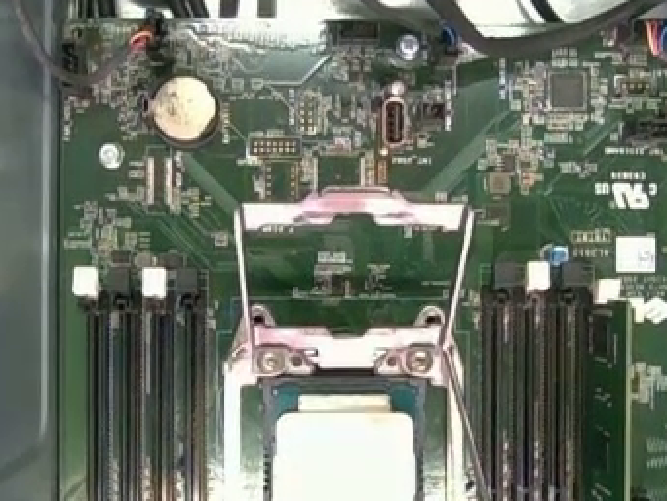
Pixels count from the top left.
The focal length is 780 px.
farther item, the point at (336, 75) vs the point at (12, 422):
point at (336, 75)
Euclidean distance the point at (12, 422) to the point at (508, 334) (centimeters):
15.0
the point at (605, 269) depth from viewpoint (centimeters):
25.0
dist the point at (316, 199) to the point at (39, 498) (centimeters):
12.4
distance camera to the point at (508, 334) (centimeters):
24.6
